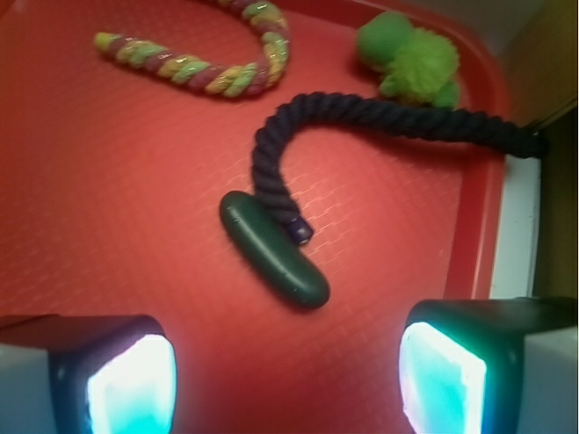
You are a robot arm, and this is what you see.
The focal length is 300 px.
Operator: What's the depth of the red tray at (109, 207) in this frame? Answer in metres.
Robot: 0.170m
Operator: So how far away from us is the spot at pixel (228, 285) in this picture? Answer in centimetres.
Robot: 16.4cm
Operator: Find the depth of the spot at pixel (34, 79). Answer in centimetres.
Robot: 18.6cm
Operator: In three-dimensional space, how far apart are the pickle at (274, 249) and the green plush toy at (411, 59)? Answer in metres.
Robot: 0.133m
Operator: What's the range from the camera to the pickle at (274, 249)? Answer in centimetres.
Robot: 15.1cm
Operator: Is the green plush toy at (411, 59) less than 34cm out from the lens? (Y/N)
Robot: Y
